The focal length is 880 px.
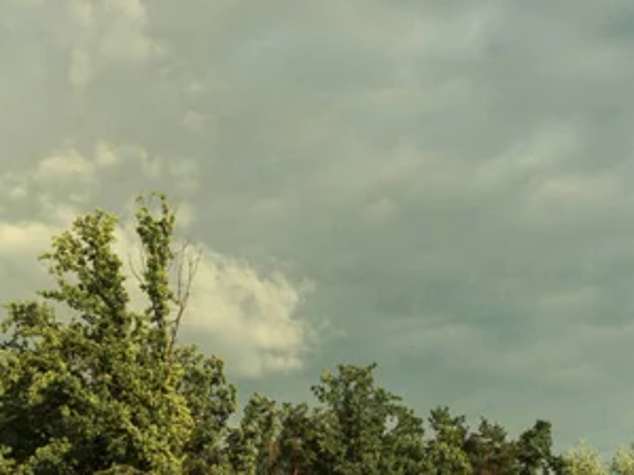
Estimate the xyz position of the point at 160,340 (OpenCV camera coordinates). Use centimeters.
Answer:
(-592, 388, 3275)

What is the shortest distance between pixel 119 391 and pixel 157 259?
5.20 metres

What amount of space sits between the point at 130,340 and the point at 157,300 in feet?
7.78

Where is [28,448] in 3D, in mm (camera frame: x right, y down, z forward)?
(-13655, 9992, 40331)

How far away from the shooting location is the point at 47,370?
103 ft

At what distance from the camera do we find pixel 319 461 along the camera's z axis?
6632 centimetres

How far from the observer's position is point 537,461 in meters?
77.5

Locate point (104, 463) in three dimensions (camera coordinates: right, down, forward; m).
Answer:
(-7.69, 8.21, 31.12)

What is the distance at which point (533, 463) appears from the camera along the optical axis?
77695 mm

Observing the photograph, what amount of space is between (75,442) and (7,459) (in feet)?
24.9

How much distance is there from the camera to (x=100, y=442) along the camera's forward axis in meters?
31.3

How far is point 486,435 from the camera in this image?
73.5m

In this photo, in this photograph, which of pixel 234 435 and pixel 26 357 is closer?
pixel 26 357

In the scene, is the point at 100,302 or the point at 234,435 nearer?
the point at 100,302

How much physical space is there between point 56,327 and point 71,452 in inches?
183

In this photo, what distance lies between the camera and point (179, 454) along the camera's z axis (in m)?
31.6

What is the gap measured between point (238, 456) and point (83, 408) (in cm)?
2911

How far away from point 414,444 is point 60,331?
141ft

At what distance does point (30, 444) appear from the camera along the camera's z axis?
39994mm

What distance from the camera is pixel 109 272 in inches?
1264
